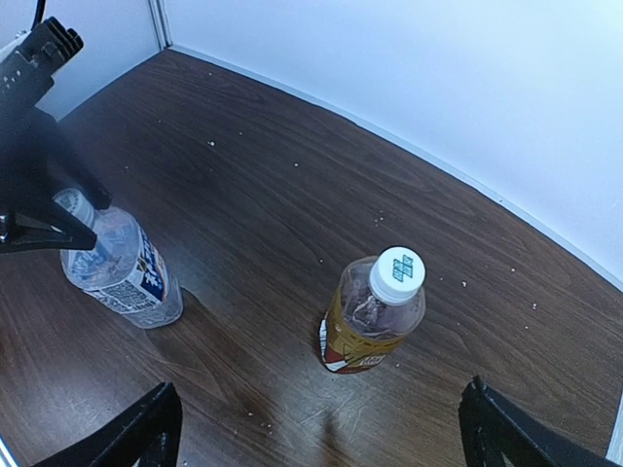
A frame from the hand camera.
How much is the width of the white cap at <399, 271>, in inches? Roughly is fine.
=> roughly 1 inch
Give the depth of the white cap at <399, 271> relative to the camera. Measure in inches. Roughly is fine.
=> roughly 7 inches
